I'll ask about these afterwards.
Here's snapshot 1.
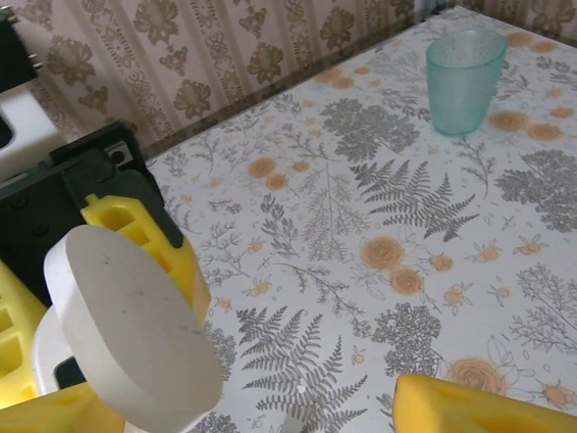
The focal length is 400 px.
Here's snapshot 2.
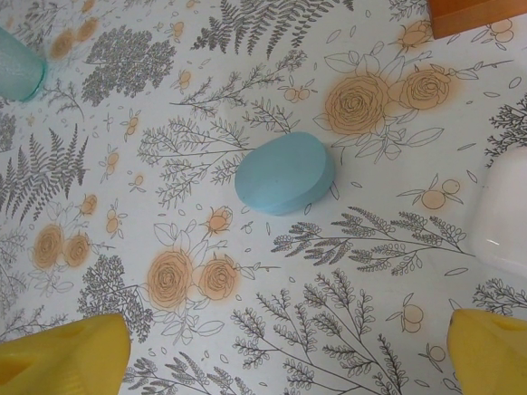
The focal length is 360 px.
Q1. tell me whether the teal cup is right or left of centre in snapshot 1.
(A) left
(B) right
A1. (B)

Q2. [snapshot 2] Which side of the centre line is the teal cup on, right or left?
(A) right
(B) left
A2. (B)

